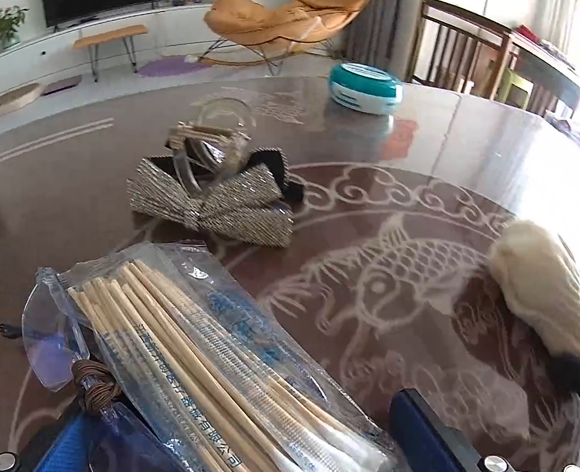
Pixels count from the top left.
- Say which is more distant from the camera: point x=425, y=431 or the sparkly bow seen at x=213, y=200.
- The sparkly bow seen at x=213, y=200
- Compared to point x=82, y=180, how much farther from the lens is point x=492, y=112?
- 24.5 cm
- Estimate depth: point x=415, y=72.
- 211.3 cm
